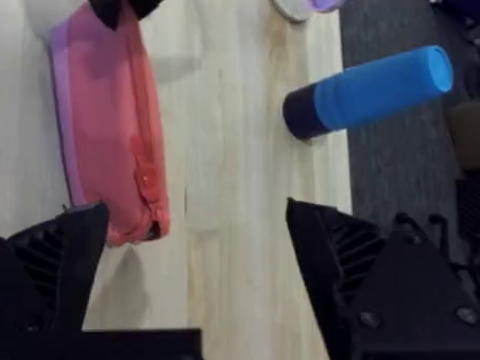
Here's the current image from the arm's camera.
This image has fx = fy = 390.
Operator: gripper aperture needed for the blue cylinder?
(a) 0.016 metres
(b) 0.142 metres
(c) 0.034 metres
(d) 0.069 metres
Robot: (d) 0.069 metres
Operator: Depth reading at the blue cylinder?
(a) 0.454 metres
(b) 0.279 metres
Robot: (a) 0.454 metres
